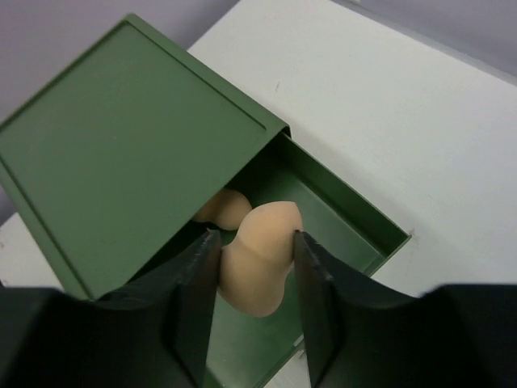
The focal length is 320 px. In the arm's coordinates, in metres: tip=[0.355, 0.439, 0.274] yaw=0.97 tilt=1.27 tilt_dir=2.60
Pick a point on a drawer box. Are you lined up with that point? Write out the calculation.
Drawer box: pixel (121, 145)
Where the gripper would land if lowered straight down: (255, 237)
Gap right in the picture ≈ -0.112 m
Gap up in the picture ≈ 0.088 m
Picture right, in the arm's axes = (cos(yaw), sin(yaw)) = (cos(0.97), sin(0.97)) = (0.565, 0.825)
Picture up, in the arm's axes = (-sin(yaw), cos(yaw)) = (-0.825, 0.565)
Move = gap right * picture right + gap up * picture up = -0.112 * (0.565, 0.825) + 0.088 * (-0.825, 0.565) = (-0.136, -0.043) m
Target = tip + move = (0.355, 0.439) + (-0.136, -0.043) = (0.219, 0.396) m
Distance to move = sqrt((-0.136)^2 + (-0.043)^2) = 0.143 m
Lined up (within 0.02 m)? 0.143 >= 0.02, so no
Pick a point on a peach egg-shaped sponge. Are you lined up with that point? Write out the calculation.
Peach egg-shaped sponge: pixel (260, 260)
Where the gripper would land if lowered straight down: (255, 237)
Gap right in the picture ≈ 0.003 m
Gap up in the picture ≈ -0.012 m
Picture right, in the arm's axes = (cos(yaw), sin(yaw)) = (cos(0.97), sin(0.97)) = (0.565, 0.825)
Picture up, in the arm's axes = (-sin(yaw), cos(yaw)) = (-0.825, 0.565)
Move = gap right * picture right + gap up * picture up = 0.003 * (0.565, 0.825) + (-0.012) * (-0.825, 0.565) = (0.012, -0.004) m
Target = tip + move = (0.355, 0.439) + (0.012, -0.004) = (0.367, 0.435) m
Distance to move = sqrt(0.012^2 + (-0.004)^2) = 0.013 m
Lined up (within 0.02 m)? 0.013 < 0.02, so yes
